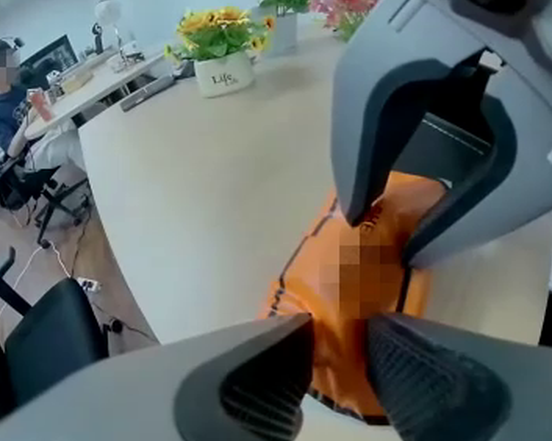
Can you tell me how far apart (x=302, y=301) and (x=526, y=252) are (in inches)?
8.69

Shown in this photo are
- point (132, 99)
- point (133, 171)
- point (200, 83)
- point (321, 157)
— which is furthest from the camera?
point (132, 99)

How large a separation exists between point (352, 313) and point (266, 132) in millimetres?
305

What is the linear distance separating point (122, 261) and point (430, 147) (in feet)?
1.09

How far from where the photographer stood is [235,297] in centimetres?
20.4

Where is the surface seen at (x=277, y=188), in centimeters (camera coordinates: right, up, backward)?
(0.1, 3.6, -27.0)

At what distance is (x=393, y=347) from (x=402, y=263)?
0.161 ft

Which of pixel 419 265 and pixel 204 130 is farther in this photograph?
pixel 204 130

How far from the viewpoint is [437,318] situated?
0.15m

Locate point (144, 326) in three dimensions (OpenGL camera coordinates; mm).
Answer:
(-123, -96, -207)

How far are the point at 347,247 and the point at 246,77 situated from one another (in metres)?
0.47

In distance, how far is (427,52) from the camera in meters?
0.05

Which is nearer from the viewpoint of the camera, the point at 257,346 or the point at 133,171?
the point at 257,346

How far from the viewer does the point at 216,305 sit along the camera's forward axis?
204 millimetres

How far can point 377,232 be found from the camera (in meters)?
0.12

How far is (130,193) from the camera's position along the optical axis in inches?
13.14

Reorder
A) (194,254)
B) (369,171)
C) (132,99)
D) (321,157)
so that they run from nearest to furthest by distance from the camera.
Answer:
(369,171) < (194,254) < (321,157) < (132,99)

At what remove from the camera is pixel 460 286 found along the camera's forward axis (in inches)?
6.00

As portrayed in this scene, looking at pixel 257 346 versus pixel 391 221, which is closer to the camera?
pixel 257 346

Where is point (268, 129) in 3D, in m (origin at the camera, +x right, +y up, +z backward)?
(-0.016, 0.139, -0.352)

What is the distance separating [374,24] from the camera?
5.9 centimetres

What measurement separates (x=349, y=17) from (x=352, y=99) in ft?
0.99

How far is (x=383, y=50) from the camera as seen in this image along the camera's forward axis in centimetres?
6.2
